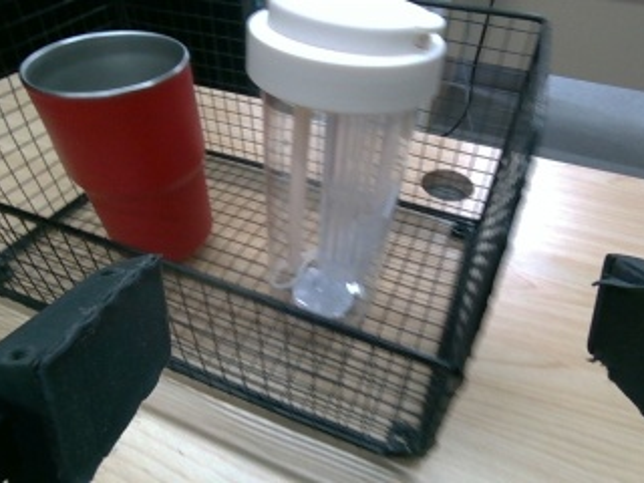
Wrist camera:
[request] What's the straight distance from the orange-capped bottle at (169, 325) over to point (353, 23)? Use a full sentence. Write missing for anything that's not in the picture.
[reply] missing
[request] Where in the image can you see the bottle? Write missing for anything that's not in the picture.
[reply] (343, 151)
